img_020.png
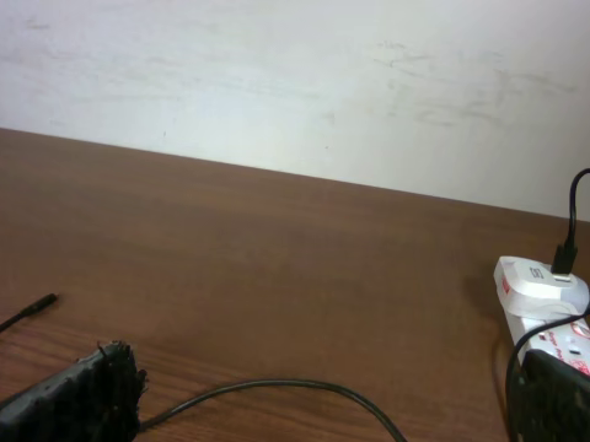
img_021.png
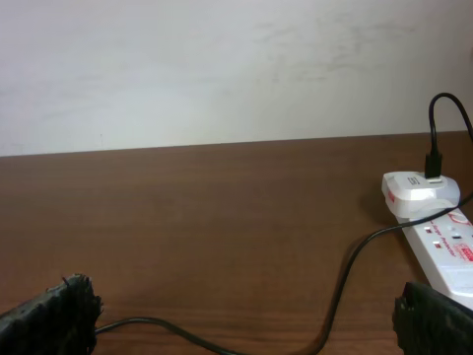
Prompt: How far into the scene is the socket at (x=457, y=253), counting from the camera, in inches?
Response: approximately 11.7 inches

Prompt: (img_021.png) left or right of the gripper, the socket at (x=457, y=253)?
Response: right

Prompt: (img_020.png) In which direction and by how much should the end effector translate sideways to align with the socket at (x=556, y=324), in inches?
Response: right by 7.5 inches

